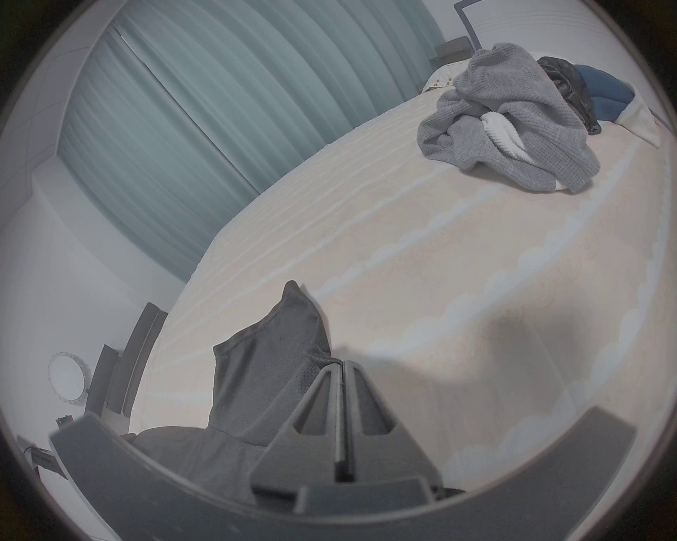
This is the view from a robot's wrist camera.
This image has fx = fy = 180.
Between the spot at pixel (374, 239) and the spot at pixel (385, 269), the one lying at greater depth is the spot at pixel (374, 239).
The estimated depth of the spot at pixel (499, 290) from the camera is 9 centimeters.
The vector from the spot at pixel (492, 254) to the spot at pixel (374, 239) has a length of 10 centimeters.
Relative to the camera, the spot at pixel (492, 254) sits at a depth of 10 centimeters.
